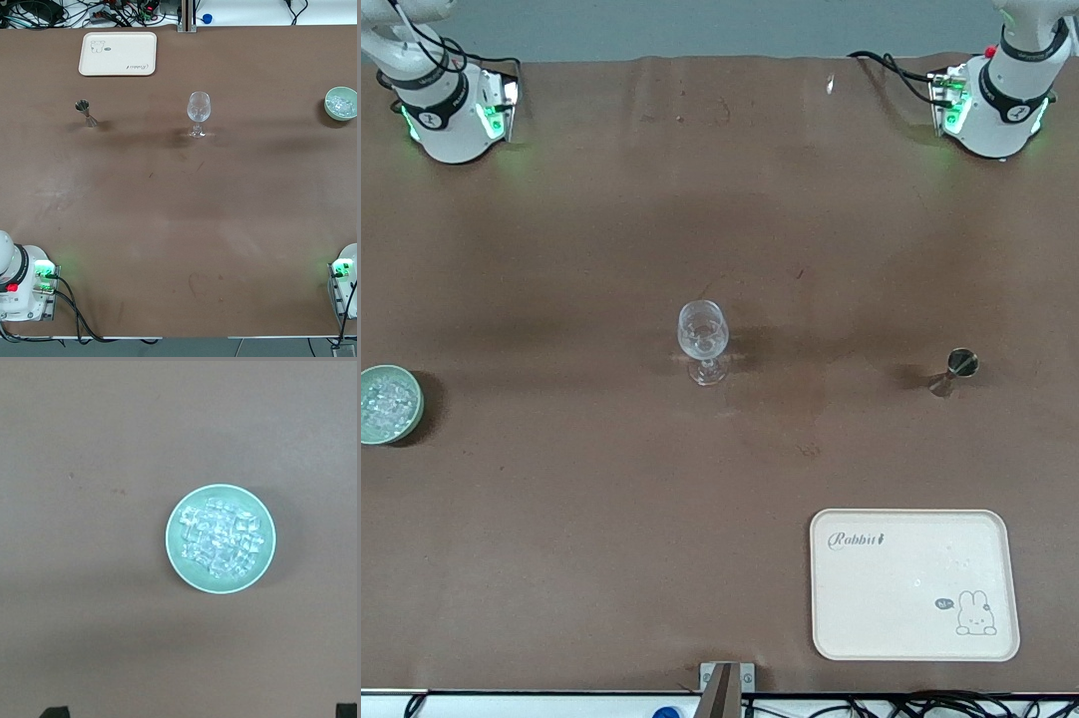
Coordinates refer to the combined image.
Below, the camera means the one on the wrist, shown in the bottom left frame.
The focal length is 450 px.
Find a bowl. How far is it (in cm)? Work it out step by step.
Position in the image: (175, 530)
Edge pixels: (165, 539), (276, 539)
Apparent size = 276 − 165 = 111 px
Actual size ≈ 13.7 cm
Depth = focal length × actual size / apparent size = 450 × 13.7 / 111 = 55.5 cm
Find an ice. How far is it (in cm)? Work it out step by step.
Position in the image: (219, 538)
Edge pixels: (180, 517), (255, 557)
Apparent size = √((255 − 180)² + (557 − 517)²) = 85 px
Actual size ≈ 10.7 cm
Depth = focal length × actual size / apparent size = 450 × 10.7 / 85 = 56.6 cm
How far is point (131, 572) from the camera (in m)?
0.606
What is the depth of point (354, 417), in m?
0.577
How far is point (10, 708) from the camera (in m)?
0.631
